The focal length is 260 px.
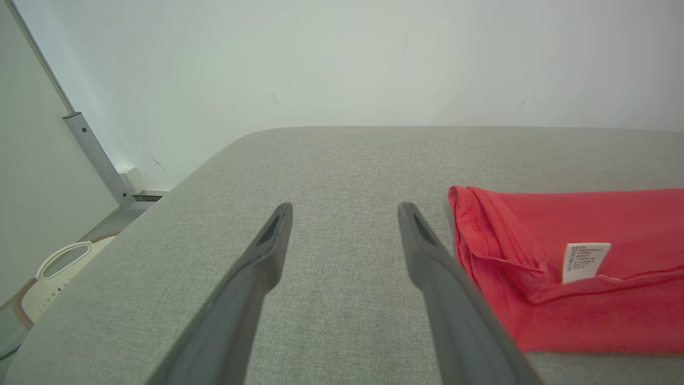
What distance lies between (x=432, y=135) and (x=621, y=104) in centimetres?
49.8

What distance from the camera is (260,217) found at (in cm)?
27.5

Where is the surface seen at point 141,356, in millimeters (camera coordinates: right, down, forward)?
(-148, 111, 179)

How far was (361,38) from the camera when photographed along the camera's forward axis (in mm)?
552

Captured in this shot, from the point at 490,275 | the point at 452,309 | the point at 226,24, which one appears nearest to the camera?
the point at 452,309

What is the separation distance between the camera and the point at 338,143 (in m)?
0.41

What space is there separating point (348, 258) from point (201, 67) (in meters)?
0.67

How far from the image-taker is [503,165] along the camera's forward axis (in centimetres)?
30.9

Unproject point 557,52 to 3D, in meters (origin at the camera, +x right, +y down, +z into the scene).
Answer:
(0.438, -0.314, 0.507)

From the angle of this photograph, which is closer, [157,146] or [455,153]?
[455,153]

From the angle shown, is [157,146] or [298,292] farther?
[157,146]

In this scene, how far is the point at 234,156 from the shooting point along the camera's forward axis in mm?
424

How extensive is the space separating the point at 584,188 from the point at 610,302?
147 mm

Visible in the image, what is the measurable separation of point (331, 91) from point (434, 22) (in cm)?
25.9

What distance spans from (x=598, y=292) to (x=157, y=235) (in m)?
0.40

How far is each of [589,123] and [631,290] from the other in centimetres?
59.6

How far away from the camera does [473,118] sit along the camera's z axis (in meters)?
0.61

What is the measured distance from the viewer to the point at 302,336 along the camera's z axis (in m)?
0.18

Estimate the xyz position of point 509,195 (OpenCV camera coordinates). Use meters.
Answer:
(0.161, -0.008, 0.248)

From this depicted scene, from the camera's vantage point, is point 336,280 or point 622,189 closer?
point 336,280

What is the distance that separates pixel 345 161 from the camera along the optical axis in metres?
0.35

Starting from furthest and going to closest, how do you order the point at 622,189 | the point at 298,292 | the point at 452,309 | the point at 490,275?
1. the point at 622,189
2. the point at 298,292
3. the point at 490,275
4. the point at 452,309

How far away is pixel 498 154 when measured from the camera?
13.12 inches
